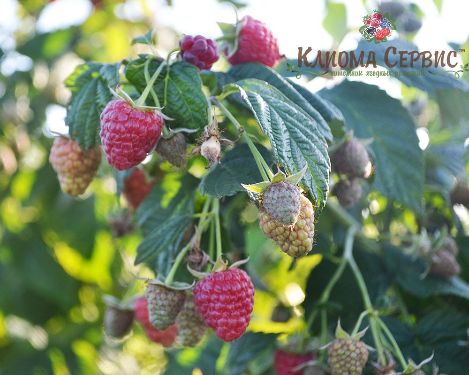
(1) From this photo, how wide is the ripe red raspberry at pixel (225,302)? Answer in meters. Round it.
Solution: 0.02
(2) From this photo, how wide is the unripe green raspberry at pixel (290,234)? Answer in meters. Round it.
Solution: 0.02
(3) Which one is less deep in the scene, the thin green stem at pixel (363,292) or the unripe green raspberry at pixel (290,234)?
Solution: unripe green raspberry
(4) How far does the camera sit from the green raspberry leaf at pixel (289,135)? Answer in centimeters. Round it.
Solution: 28
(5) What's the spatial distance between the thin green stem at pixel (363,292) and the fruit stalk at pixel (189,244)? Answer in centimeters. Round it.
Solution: 8
